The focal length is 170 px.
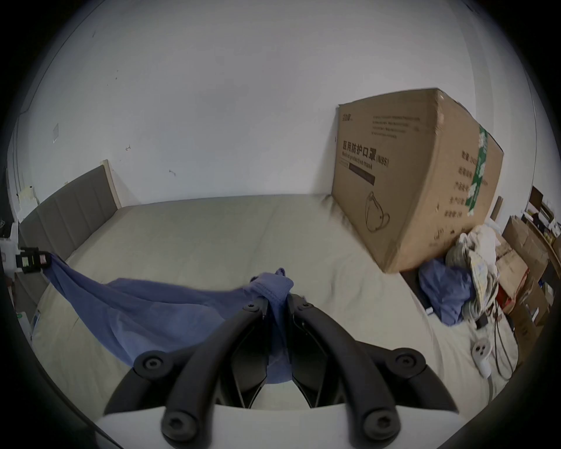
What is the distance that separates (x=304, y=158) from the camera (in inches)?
32.35

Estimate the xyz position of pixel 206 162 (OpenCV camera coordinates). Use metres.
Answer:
(-0.400, -0.337, 0.803)

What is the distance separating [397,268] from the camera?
15.74 inches

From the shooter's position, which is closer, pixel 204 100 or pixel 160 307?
pixel 160 307

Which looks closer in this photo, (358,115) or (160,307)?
(160,307)

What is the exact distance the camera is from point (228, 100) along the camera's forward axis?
63.8 cm

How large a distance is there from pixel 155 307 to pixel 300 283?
363mm

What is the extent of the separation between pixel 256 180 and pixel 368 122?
0.62 meters

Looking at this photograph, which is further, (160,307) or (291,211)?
(291,211)

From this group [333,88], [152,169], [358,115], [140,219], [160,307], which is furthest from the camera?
[152,169]

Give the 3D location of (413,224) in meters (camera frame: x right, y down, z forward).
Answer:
(0.320, -0.002, 0.317)

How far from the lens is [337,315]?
315 mm

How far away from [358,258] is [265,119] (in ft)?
2.41

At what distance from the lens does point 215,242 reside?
0.53m

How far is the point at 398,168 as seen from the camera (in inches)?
13.61

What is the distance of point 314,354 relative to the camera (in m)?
0.06

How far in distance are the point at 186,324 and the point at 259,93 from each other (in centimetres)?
90.9

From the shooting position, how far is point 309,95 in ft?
2.11

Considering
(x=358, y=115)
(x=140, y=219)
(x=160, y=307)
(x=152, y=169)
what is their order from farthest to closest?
(x=152, y=169)
(x=140, y=219)
(x=358, y=115)
(x=160, y=307)

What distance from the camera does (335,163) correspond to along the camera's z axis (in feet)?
2.70

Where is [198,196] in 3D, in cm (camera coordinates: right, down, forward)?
(-48.9, -16.8, 89.9)

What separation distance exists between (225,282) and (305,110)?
0.81 meters

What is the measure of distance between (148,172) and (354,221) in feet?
3.86
